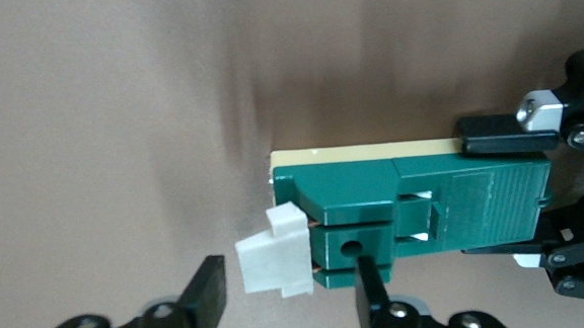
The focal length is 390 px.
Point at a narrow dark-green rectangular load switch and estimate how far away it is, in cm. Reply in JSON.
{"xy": [390, 200], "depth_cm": 14.4}
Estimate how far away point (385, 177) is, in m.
0.16
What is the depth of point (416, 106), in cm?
17.7
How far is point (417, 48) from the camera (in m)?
0.17
